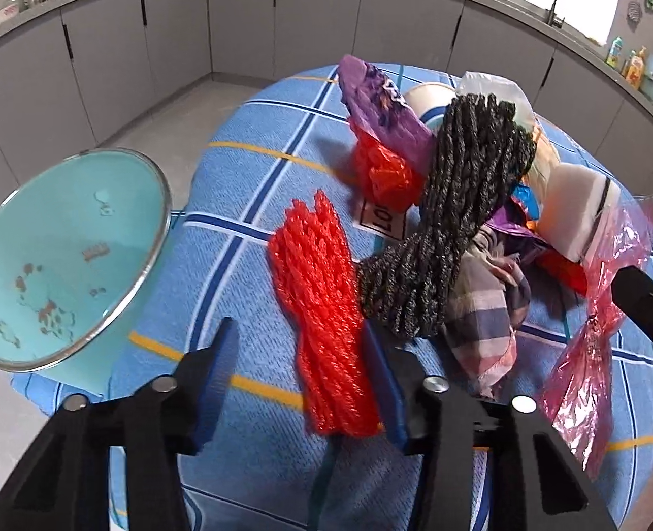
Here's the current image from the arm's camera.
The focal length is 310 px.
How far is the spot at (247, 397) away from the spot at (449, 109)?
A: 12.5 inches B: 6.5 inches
B
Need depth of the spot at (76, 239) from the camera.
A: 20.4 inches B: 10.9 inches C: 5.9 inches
B
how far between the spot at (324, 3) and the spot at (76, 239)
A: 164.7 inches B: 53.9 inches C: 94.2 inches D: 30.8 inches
B
